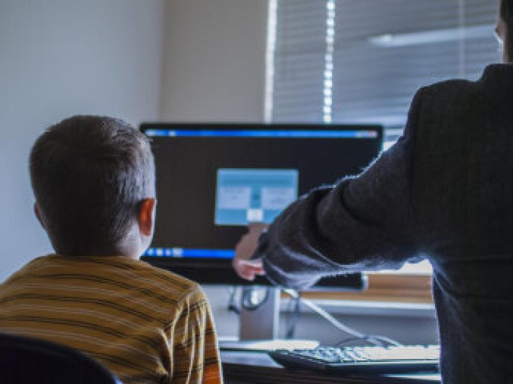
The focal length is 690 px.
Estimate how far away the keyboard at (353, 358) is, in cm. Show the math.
Edges: (276, 362), (439, 359)
Actual span ≈ 25.9 cm
Apparent span = sqrt((439 - 276)^2 + (362 - 359)^2) = 163 px
Distance = focal length * actual span / apparent span = 690 * 25.9 / 163 = 109.6 cm
